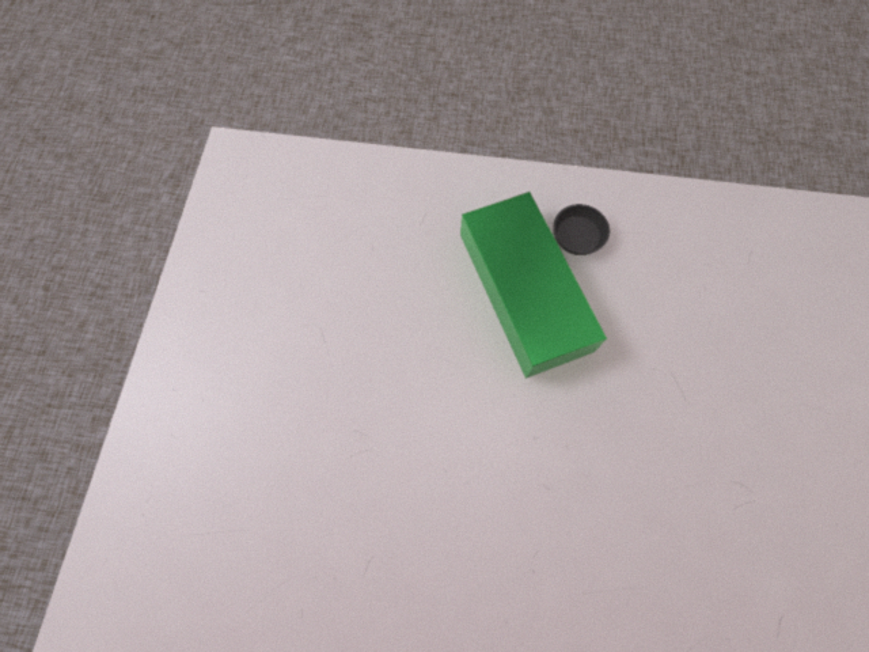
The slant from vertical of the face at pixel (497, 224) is 90 degrees.
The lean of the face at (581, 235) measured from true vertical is 90 degrees.
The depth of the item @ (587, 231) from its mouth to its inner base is 0.014 m.
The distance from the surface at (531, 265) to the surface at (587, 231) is 0.106 m.
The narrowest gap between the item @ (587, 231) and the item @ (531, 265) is 0.014 m.
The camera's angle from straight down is 20 degrees.
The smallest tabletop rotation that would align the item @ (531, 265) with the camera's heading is 21 degrees.
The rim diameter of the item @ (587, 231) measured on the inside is 0.056 m.
